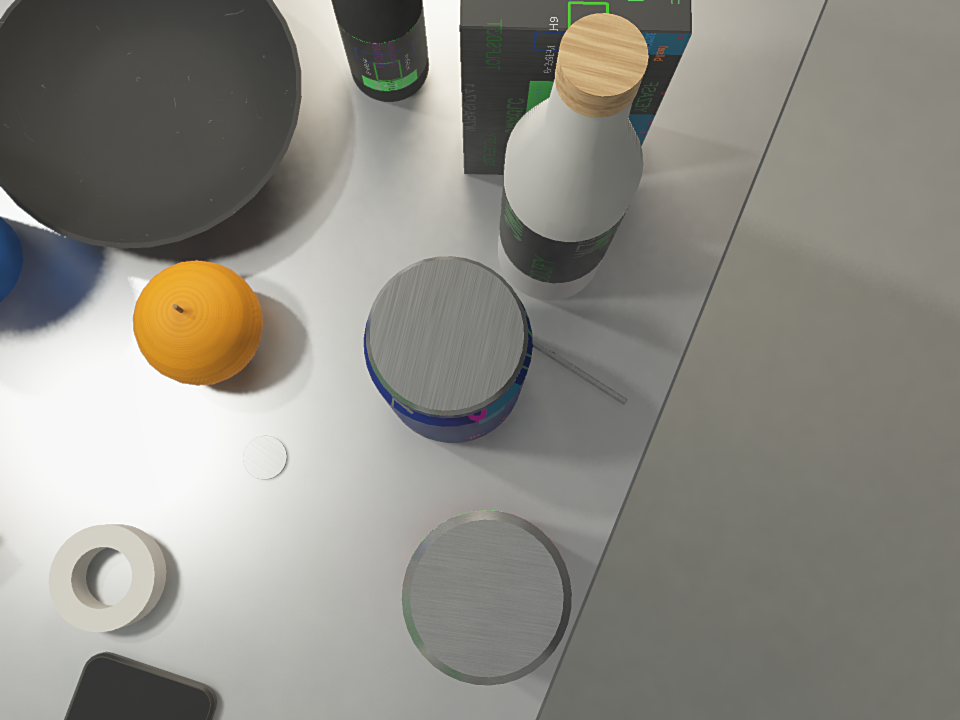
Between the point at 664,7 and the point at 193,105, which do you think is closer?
the point at 664,7

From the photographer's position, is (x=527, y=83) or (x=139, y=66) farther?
(x=139, y=66)

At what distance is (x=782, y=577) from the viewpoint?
1275 millimetres

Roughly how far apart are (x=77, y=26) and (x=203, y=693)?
0.385m

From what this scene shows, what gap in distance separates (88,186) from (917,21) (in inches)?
52.07

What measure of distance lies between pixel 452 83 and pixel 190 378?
233mm

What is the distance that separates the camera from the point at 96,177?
539 mm

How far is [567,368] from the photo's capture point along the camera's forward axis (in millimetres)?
525

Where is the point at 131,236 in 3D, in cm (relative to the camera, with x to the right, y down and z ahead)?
(-19.1, -6.8, 50.7)

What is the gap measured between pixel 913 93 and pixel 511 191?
122.3 centimetres

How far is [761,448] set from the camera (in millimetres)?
1304

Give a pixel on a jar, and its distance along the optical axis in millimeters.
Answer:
[448, 348], 406 millimeters

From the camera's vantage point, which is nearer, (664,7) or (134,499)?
(664,7)

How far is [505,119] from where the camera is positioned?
46.9cm

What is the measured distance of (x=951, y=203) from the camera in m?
1.366

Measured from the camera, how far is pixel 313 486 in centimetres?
51.5

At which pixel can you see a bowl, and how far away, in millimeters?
[143,113], 547 millimeters

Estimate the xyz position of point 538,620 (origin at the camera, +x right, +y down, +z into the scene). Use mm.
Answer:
(25, 112, 397)

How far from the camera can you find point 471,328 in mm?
408
